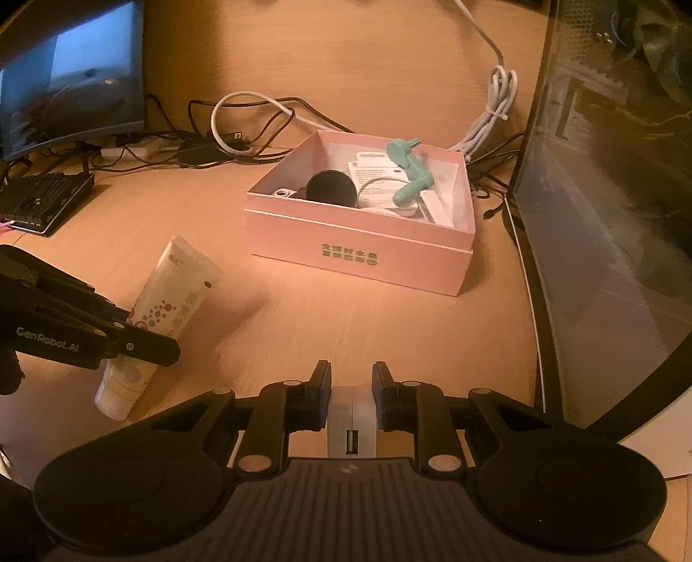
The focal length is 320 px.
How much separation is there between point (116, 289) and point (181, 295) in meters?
0.15

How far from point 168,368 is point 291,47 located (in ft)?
1.52

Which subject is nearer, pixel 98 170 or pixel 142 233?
pixel 142 233

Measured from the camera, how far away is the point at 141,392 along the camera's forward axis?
0.18 metres

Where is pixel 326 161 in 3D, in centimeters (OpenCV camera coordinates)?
(-3.0, -17.8, 41.7)

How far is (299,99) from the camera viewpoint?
0.44m

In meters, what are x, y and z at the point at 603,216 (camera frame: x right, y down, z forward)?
(0.168, -0.050, 0.159)

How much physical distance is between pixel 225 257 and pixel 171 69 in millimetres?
455

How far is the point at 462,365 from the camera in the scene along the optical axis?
0.759 ft

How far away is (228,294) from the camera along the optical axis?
0.886 feet

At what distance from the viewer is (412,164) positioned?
33.9cm

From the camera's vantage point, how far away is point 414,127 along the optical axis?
43.1 cm

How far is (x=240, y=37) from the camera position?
378mm

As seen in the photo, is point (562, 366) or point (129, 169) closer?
point (562, 366)

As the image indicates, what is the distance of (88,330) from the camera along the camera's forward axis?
0.12 metres

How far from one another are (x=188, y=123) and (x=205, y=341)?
1.640 ft

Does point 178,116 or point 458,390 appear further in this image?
point 178,116

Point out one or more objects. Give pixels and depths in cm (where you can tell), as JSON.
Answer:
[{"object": "open pink box", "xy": [359, 255], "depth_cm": 27.4}, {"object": "glass-sided computer case", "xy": [605, 216]}, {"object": "white USB charger", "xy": [351, 421]}, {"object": "monitor", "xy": [73, 78]}, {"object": "tube", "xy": [173, 298], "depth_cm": 18.1}, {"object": "keyboard", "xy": [39, 199]}]
